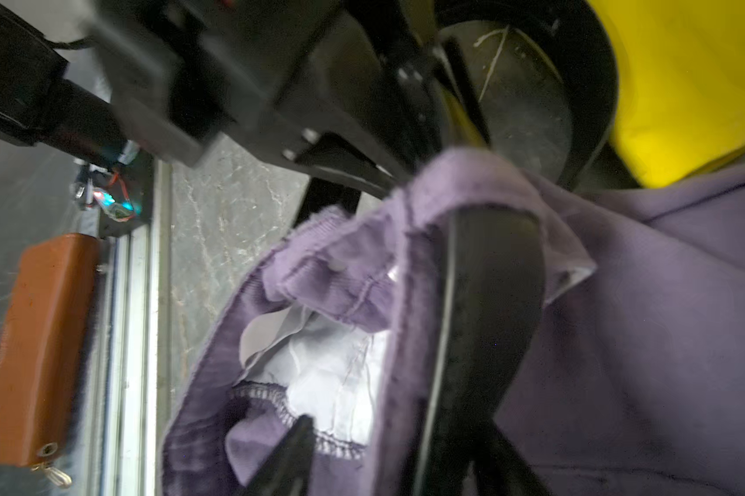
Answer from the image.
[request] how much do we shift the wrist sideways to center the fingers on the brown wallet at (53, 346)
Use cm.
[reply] left: 31.2cm
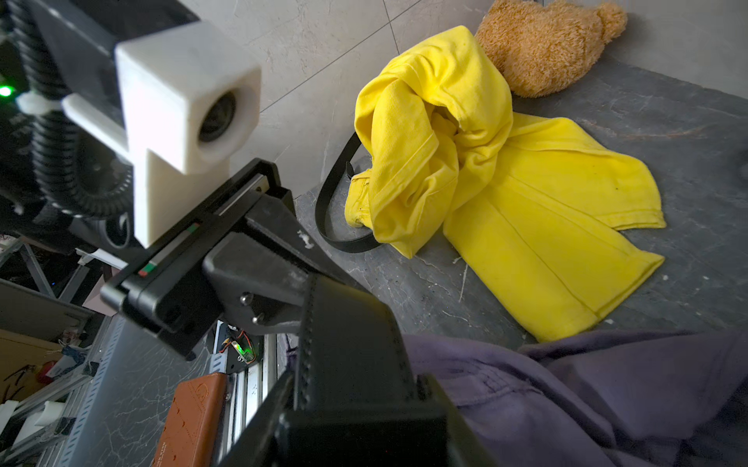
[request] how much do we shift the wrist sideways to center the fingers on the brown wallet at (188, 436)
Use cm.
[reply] left: 24.6cm
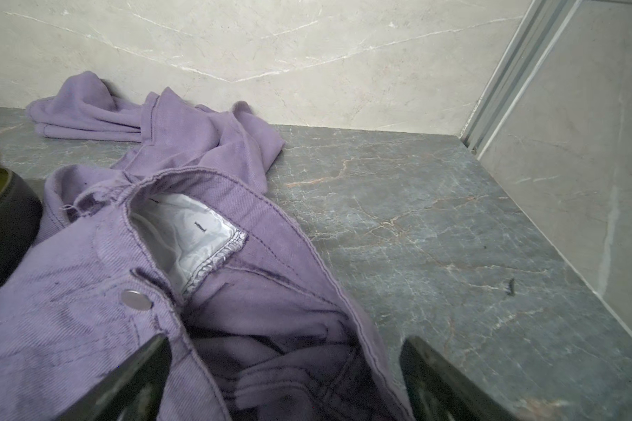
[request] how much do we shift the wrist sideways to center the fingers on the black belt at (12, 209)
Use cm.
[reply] left: 22.4cm
